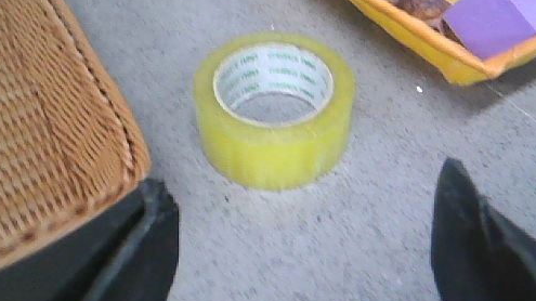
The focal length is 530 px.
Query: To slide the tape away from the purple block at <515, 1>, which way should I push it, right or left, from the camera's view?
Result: left
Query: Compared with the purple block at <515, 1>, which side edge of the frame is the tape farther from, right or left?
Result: right
